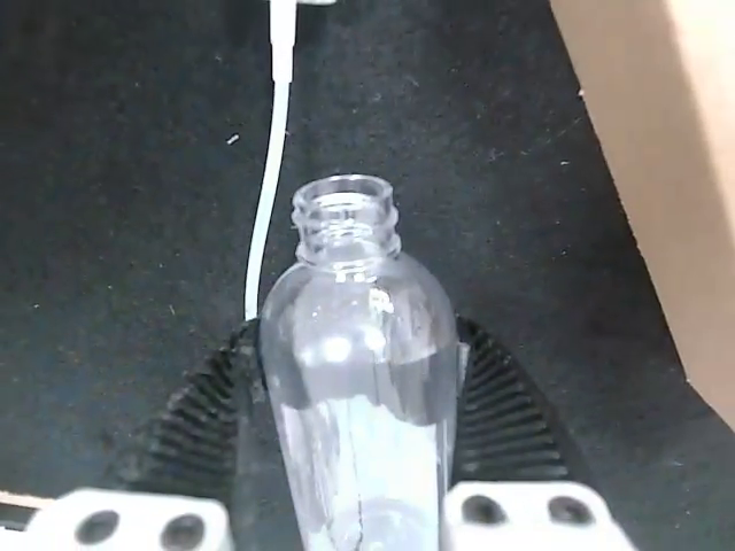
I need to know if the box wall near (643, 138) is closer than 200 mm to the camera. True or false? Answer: True
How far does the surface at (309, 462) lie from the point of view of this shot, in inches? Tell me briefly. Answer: The surface at (309, 462) has a depth from the camera of 4.9 in.
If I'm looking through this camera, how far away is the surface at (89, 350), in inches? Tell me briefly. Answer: Looking through the camera, the surface at (89, 350) is about 6.3 in away.
